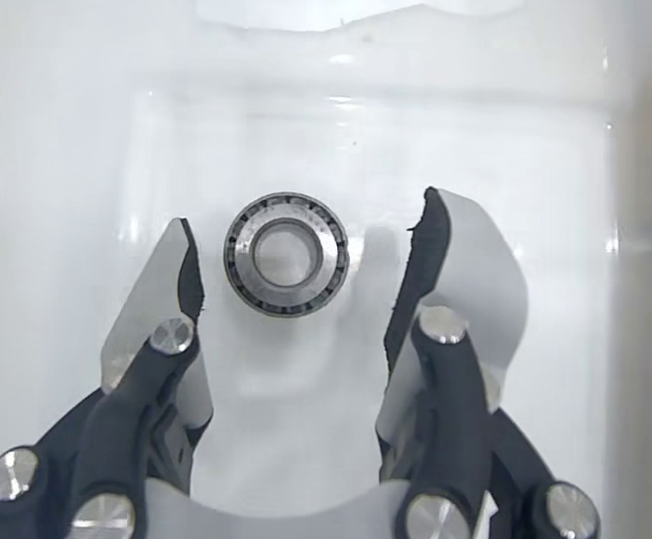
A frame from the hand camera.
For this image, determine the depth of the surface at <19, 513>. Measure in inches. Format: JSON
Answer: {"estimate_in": 2.5}
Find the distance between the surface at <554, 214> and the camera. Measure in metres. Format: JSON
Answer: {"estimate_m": 0.153}
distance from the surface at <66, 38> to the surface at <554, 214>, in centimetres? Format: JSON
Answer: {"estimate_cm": 18.1}
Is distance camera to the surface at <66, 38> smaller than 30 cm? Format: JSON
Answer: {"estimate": true}
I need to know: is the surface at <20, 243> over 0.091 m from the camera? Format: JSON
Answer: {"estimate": true}
